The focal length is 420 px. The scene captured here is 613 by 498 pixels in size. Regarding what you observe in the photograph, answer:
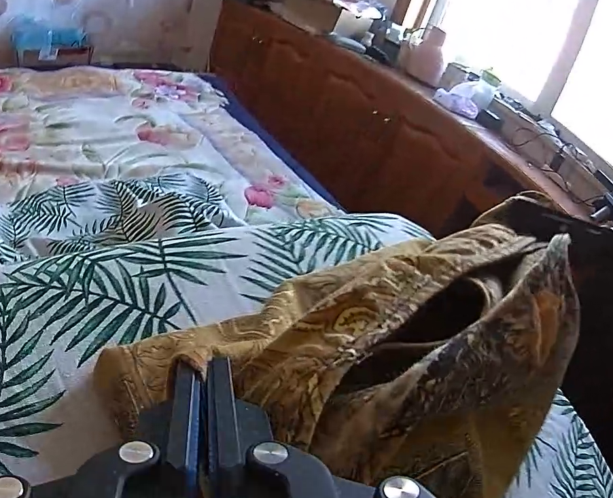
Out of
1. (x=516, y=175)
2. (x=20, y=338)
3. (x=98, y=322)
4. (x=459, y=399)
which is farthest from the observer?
(x=516, y=175)

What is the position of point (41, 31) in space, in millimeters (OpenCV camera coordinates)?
(-996, -908, 1278)

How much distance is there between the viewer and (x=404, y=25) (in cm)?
167.4

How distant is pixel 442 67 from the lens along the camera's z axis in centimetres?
146.0

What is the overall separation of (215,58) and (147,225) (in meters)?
1.71

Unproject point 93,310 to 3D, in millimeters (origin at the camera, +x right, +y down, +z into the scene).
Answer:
(-110, 32, 197)

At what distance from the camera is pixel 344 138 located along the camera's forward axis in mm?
1530

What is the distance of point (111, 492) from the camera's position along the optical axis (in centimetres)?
5.9

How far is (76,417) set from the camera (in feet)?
0.50

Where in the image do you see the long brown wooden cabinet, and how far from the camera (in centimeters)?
(351, 125), 150.1 centimeters

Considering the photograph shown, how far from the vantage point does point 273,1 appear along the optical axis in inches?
65.42

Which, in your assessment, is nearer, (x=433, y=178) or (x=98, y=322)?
(x=98, y=322)

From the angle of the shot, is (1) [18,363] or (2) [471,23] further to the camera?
(2) [471,23]

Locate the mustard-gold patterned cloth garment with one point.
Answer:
(392,356)

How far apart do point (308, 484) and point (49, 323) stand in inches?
6.65

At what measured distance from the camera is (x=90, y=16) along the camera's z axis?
143.6cm

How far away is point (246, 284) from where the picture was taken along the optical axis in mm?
259

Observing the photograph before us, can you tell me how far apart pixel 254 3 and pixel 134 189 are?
149.6cm

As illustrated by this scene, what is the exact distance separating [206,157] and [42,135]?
1.232 feet
